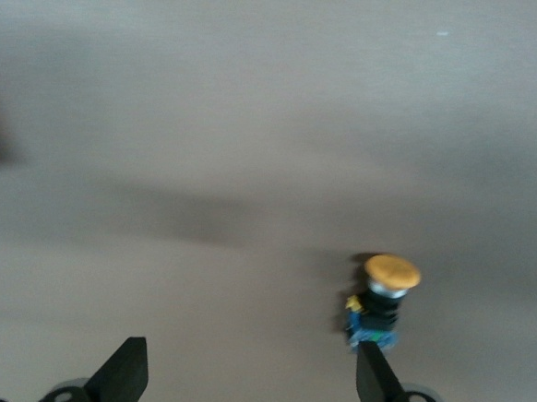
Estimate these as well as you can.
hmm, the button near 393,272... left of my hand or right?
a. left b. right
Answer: b
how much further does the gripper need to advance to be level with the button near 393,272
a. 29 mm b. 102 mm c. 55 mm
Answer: b
